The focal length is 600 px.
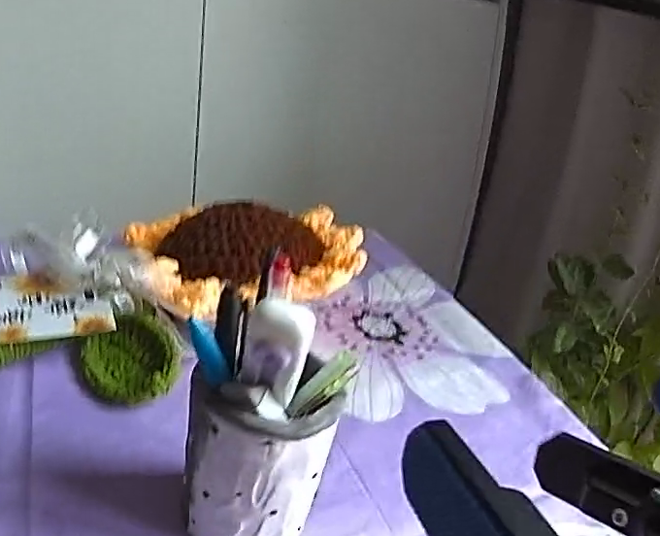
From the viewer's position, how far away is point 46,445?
0.322 meters

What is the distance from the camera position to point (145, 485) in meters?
0.316

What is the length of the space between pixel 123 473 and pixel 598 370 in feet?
2.035

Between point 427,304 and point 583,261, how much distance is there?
0.297 metres

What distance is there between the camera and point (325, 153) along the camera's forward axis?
916 mm

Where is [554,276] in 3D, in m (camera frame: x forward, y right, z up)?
(0.800, 0.321, -0.012)

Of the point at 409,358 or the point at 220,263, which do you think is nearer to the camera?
the point at 220,263

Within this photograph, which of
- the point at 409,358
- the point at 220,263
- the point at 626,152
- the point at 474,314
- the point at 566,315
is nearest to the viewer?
the point at 220,263

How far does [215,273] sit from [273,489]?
22.3 cm

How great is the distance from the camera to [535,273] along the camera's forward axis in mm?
1054

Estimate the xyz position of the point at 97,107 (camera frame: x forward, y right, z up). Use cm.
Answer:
(72.3, -30.0, 21.5)

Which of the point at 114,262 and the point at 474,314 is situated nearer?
the point at 114,262

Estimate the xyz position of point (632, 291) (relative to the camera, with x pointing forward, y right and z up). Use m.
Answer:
(0.818, 0.464, -0.036)

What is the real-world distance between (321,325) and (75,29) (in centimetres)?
49.0

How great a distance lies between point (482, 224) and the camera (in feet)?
3.813

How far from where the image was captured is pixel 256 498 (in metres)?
0.264

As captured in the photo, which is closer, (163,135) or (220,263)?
(220,263)

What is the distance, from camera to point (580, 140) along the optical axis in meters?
0.929

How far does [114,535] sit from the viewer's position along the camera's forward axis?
0.913 feet

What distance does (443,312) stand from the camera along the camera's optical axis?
1.887 feet

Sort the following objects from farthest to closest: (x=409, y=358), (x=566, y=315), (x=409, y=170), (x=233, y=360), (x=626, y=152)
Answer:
(x=409, y=170) > (x=626, y=152) > (x=566, y=315) > (x=409, y=358) > (x=233, y=360)

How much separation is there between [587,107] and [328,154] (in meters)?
0.451

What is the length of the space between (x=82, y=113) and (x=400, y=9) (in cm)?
50.6
